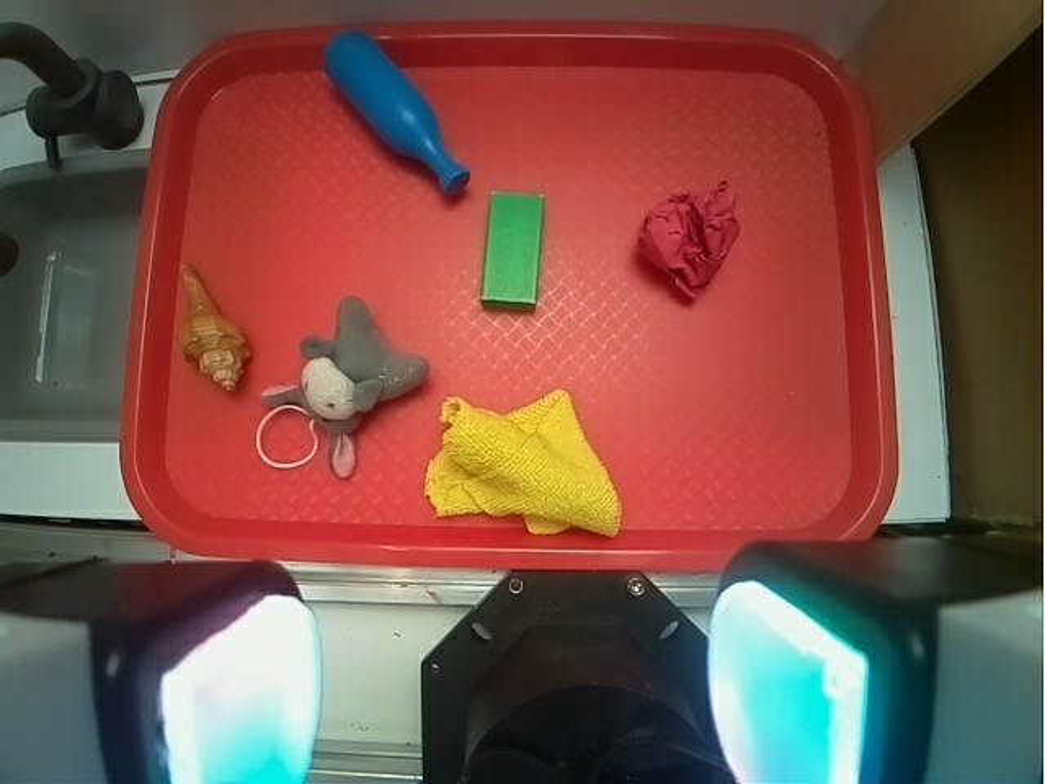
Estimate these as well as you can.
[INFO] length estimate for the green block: 2.5 in
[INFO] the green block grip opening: 1.2 in
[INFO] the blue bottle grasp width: 1.3 in
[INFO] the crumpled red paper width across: 2.0 in
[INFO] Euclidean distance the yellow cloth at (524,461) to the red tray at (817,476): 6.5 in
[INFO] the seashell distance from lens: 10.8 in
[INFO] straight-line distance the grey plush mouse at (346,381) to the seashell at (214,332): 3.1 in
